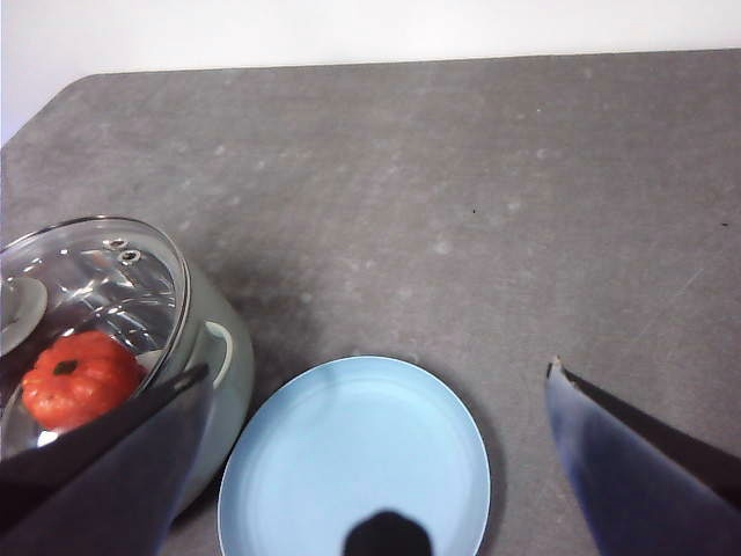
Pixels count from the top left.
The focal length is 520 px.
Prompt: In the photo, does the plate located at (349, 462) appear to the left of the hand?
Response: Yes.

Prompt: Should you shift left or right to be lined up with the orange pumpkin?
Response: Left.

Prompt: In the wrist image, what vertical offset does the orange pumpkin have from the end effector's pointing axis?
Response: Down: 135 millimetres.

Prompt: How far ahead of the fingertips, in the direction they point, is the orange pumpkin?
Response: 214 millimetres.

